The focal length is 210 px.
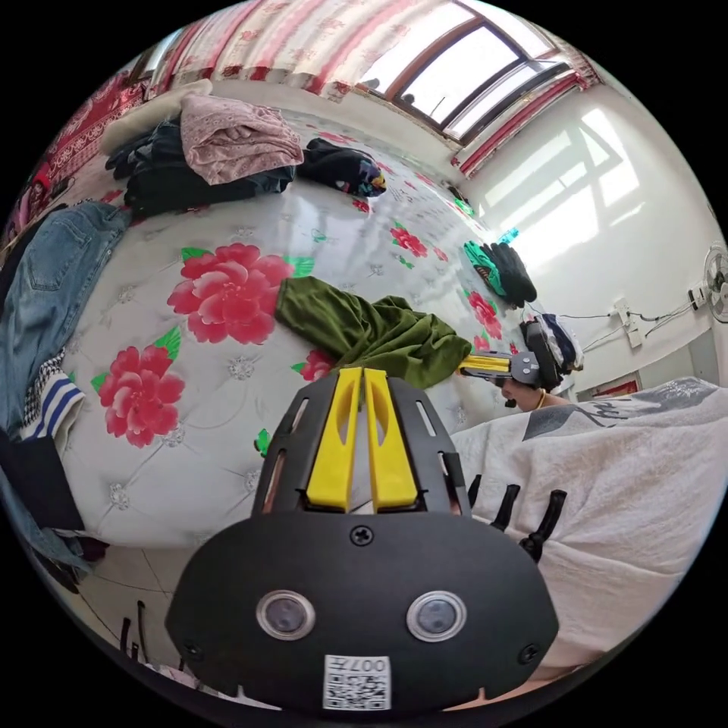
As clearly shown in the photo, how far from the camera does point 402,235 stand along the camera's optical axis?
1.856ft

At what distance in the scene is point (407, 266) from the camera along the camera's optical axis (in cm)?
50.4

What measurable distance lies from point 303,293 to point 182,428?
0.244 metres

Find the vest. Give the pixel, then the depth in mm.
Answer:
[371,330], 334 mm

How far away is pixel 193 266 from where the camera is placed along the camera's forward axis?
0.239 meters

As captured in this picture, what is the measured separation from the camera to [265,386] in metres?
0.245

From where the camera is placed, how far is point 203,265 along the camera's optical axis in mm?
248

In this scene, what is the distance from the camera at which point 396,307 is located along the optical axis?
14.20 inches

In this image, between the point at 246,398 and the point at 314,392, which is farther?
the point at 246,398

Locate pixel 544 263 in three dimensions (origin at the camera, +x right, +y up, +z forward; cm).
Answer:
(125.6, 75.1, 108.3)

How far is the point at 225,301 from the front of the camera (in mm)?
251

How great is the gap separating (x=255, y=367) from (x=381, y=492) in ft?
0.781

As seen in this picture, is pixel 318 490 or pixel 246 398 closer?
pixel 318 490

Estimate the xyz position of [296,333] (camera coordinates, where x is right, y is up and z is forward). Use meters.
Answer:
(-0.100, 0.051, 0.289)

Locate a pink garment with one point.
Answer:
[236,139]

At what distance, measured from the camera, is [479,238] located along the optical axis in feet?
3.719

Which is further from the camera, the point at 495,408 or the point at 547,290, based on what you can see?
the point at 547,290

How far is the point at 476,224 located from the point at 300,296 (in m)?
1.712

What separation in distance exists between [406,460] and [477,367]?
1.180 ft
